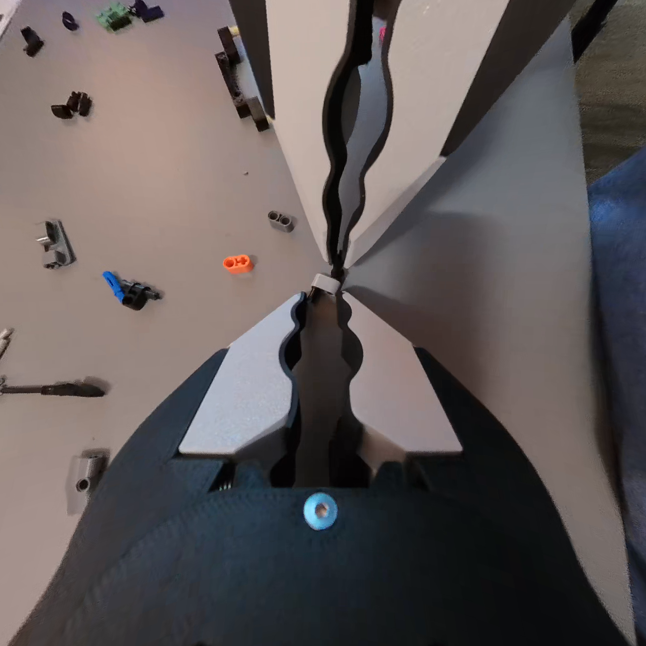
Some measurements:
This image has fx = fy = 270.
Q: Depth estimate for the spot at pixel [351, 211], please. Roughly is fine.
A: About 17 centimeters
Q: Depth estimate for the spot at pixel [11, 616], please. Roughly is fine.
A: About 13 centimeters
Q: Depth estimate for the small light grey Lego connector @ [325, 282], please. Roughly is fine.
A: About 15 centimeters
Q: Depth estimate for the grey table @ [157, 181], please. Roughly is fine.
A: About 18 centimeters
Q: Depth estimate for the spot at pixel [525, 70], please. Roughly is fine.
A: About 18 centimeters
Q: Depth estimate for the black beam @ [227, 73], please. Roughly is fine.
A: About 19 centimeters
